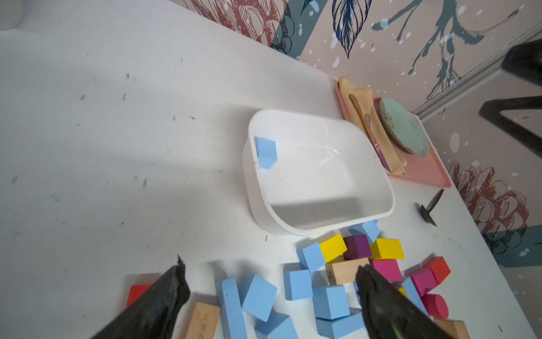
Measured sideways from the fingers, the position of the red block located at (437, 265) is 32 cm right.
To be level with the white dish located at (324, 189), the gripper must still advance 22 cm.
Getting the fingertips onto the blue cube located at (298, 285) requires moving 3 cm right, 13 cm down and 8 cm forward.
Laterally, the white dish lies away from the gripper tips by 10 cm right.
In the plane perpendicular to the gripper's axis, the tool must move to align with the plain wooden block located at (206, 313) by 6 cm left and 11 cm down.
The approach depth from the fingertips to the red block located at (437, 265) is about 18 cm.
